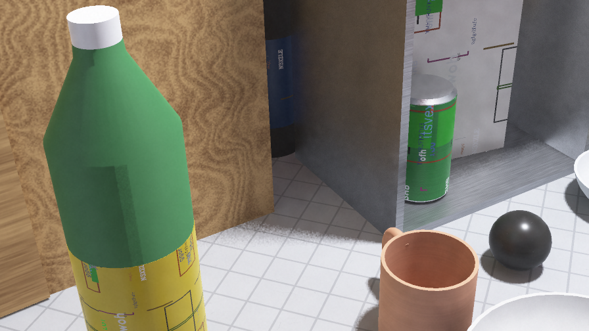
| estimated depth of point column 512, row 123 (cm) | 93.5 |
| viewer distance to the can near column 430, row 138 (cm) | 75.1 |
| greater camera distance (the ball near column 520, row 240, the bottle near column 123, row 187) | ball |
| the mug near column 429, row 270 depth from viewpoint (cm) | 66.1 |
